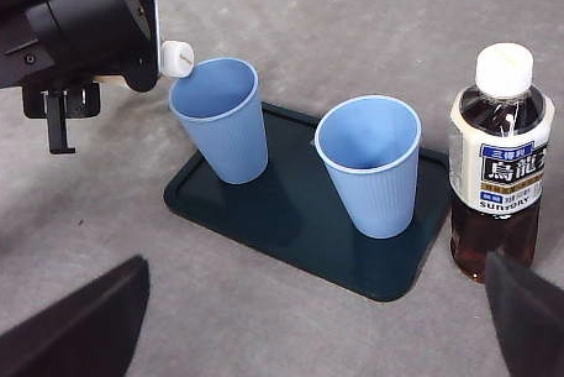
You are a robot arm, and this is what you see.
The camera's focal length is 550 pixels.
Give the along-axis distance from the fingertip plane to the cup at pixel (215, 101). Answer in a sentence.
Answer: For the fingertips to be even with the cup at pixel (215, 101), the arm must advance 41.2 centimeters.
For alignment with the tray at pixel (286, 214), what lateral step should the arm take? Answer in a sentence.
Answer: To line the gripper up with the tray at pixel (286, 214), it needs to move 2.8 centimeters to the left.
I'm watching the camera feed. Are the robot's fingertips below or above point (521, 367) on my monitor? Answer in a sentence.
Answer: The robot's fingertips appear above point (521, 367) in the camera image.
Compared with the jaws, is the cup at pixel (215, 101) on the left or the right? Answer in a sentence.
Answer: Relative to the end effector, the cup at pixel (215, 101) falls on the left.
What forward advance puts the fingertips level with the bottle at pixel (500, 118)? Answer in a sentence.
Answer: The approach-axis offset between the TCP and the bottle at pixel (500, 118) is 20.9 centimeters.
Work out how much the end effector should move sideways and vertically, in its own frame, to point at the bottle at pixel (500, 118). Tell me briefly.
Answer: Go 10.9 centimeters to the right and 3.7 centimeters down.
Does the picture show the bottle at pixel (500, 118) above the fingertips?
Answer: Yes.
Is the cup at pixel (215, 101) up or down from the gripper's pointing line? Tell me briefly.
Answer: It's down in the gripper's frame.
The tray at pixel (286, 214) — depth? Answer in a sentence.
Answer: Measured from the camera, the tray at pixel (286, 214) is 52.0 centimeters away.
